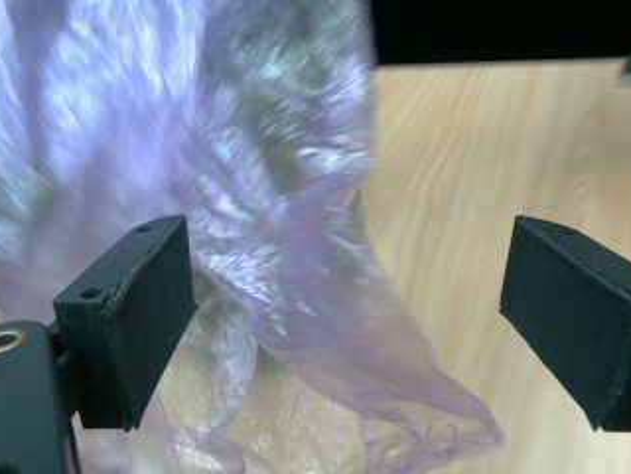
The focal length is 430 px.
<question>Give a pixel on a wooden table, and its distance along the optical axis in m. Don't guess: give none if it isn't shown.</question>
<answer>(x=527, y=149), 0.402 m</answer>
